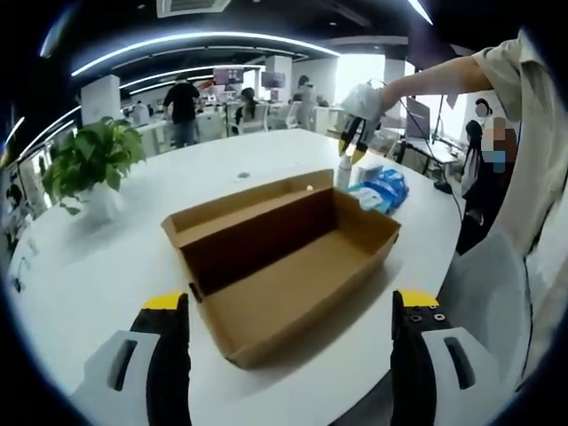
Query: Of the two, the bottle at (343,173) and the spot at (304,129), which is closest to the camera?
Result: the bottle at (343,173)
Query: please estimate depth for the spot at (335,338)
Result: roughly 20.1 centimeters
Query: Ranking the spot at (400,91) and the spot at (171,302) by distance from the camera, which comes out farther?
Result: the spot at (400,91)
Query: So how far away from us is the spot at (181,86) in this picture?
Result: roughly 180.8 centimeters
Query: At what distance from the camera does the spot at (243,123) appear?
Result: roughly 243.8 centimeters
